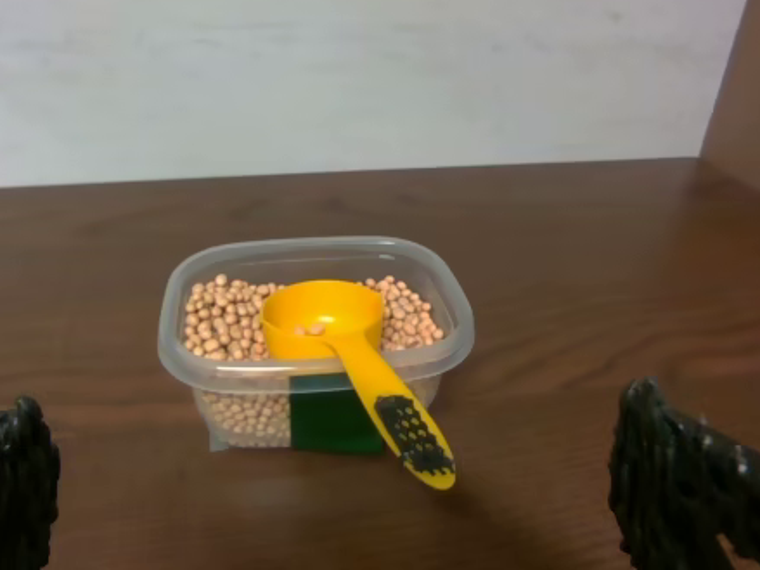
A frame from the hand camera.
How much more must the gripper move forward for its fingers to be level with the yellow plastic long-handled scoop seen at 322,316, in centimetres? 20.8 cm in the pointing direction.
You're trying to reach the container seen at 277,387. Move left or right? Left, no doubt.
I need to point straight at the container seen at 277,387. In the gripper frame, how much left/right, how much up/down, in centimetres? Go 2.0 cm left and 8.7 cm down.
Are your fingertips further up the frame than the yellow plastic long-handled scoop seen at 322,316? No.
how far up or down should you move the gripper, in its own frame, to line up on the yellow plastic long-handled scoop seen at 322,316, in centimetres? You'd move 9.5 cm down.
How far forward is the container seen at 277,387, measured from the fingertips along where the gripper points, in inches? About 5.2 in.
